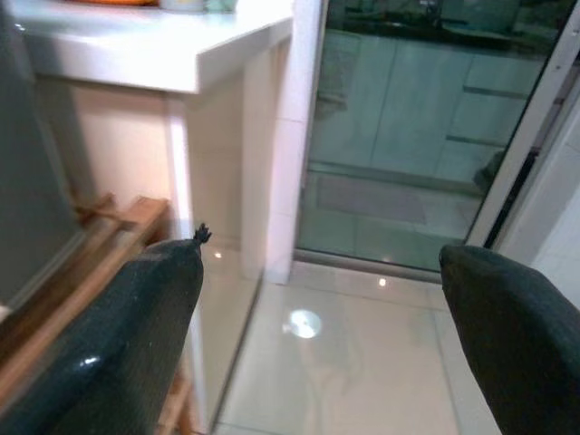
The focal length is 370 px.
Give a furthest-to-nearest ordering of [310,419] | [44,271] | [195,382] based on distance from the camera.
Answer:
[310,419], [195,382], [44,271]

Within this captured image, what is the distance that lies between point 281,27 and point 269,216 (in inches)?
19.27

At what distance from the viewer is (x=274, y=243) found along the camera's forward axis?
1.065 meters

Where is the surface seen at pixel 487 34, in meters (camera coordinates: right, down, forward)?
(0.466, -0.439, 0.887)

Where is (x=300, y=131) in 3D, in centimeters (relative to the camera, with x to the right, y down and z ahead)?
(1.7, -20.4, 88.6)

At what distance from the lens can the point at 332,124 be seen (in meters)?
1.054

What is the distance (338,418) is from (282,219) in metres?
0.502

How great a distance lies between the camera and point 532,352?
2.45 inches

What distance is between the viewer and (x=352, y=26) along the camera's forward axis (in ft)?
2.969

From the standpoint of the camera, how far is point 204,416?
0.649 m

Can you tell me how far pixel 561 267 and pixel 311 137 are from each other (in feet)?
2.494

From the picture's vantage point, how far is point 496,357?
71mm

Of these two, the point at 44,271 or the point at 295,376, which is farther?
the point at 295,376

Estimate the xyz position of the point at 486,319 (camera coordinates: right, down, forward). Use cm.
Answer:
(3.9, 2.1, 7.6)

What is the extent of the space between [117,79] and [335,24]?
739 mm

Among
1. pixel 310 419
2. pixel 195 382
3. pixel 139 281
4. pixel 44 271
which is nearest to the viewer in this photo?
pixel 139 281

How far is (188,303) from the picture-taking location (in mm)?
84

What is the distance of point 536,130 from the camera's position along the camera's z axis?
0.953 meters

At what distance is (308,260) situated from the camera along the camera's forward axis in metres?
1.237

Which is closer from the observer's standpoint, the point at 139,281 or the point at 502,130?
the point at 139,281

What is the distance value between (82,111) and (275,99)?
0.537m

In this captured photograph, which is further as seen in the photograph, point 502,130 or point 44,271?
point 502,130

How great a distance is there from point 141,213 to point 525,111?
0.986 meters
